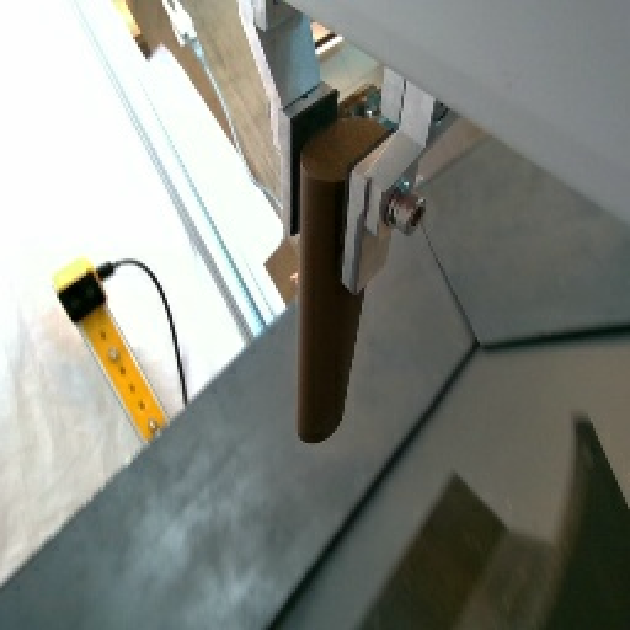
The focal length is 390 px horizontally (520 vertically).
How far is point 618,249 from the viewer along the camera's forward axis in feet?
1.041

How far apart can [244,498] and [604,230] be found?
1.227 feet

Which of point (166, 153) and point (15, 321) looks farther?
point (166, 153)

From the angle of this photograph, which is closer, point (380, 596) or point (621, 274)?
point (380, 596)

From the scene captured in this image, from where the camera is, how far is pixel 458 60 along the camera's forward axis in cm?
6.6

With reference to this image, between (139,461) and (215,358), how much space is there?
6.60 inches

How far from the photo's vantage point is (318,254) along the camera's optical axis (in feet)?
0.432

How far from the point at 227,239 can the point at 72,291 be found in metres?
0.203

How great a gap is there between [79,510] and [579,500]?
16.82 inches

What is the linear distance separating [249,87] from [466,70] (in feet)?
11.804

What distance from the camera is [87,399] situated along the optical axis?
0.497 m

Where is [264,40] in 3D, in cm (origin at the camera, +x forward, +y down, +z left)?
(10.9, -5.9, 1.2)

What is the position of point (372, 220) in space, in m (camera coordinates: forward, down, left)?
(0.106, -0.020, -0.018)

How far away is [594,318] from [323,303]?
11.80 inches

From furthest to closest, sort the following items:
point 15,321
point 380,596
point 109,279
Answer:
point 109,279
point 15,321
point 380,596

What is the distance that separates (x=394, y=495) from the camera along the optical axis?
351 mm

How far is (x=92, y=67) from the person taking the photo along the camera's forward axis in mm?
532

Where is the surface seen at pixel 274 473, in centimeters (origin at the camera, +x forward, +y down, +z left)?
(38.8, 11.8, 3.3)

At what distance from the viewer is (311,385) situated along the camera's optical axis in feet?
0.610

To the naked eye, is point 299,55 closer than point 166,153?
Yes

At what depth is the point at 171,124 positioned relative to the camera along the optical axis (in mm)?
540

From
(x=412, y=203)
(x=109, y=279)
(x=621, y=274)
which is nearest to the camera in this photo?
(x=412, y=203)

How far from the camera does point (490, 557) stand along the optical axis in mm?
232
